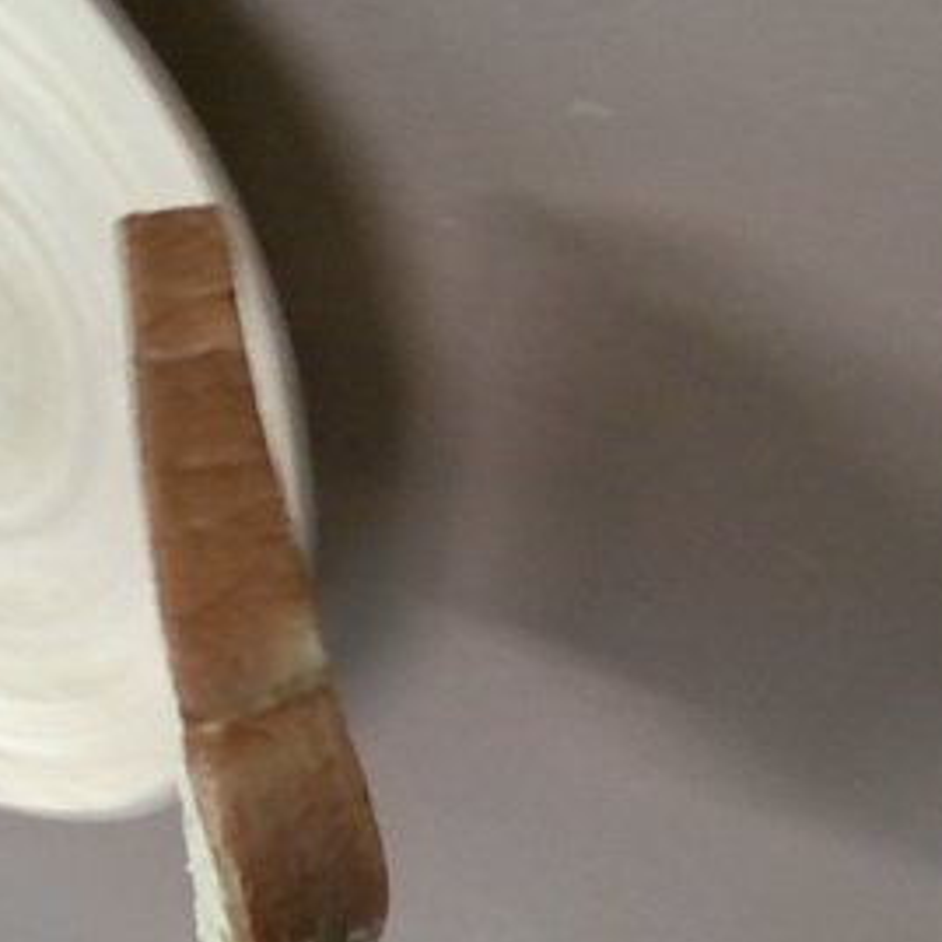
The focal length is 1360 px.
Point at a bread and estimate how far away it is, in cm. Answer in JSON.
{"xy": [281, 828], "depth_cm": 15.2}
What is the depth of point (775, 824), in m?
0.344
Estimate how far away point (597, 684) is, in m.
0.352
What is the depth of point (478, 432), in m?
0.335
